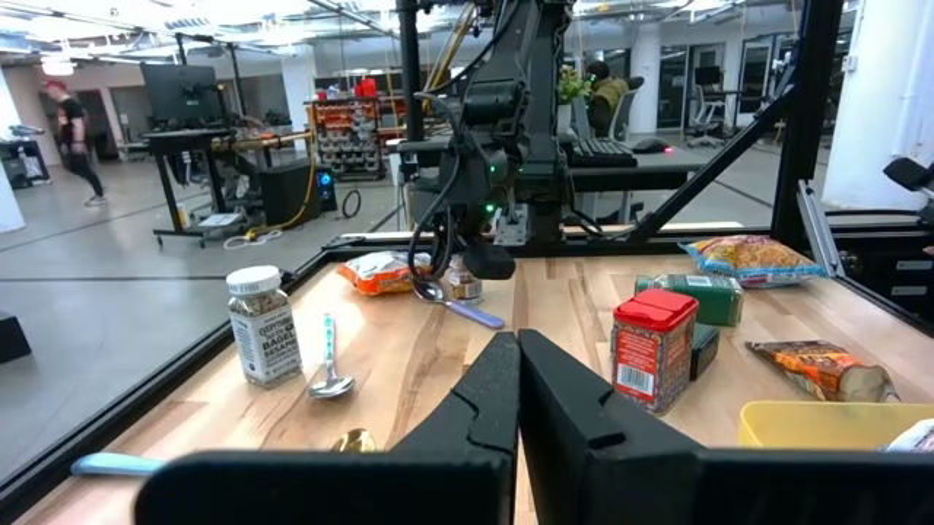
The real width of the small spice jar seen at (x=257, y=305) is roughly 5.4 centimeters.
